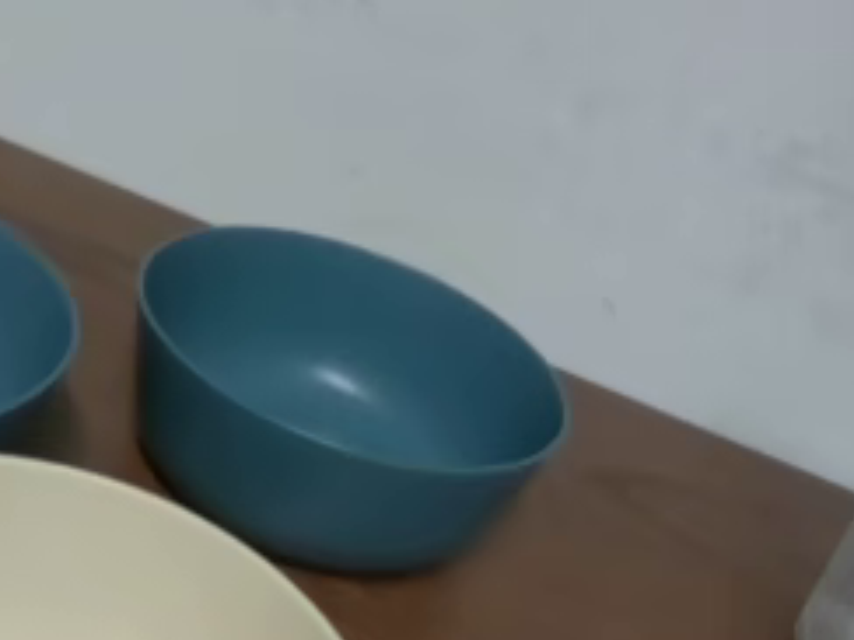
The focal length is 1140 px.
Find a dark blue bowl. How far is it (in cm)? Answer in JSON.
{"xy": [351, 407], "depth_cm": 50.0}
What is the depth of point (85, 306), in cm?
52.2
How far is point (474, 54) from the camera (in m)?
0.57
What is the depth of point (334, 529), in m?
0.38
